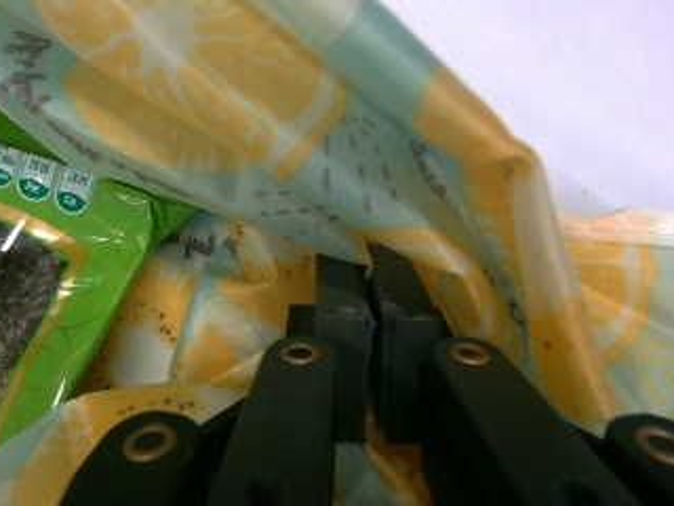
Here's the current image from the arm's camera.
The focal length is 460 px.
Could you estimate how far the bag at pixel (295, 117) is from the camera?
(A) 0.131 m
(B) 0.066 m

(B) 0.066 m

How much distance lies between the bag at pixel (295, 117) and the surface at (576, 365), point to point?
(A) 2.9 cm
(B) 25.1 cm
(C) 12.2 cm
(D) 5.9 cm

(D) 5.9 cm

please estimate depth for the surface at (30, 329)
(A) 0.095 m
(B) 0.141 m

(A) 0.095 m

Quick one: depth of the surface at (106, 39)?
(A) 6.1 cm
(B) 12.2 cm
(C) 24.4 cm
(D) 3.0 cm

(A) 6.1 cm

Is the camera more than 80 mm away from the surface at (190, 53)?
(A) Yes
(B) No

(B) No

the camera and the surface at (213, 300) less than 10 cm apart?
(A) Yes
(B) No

(A) Yes

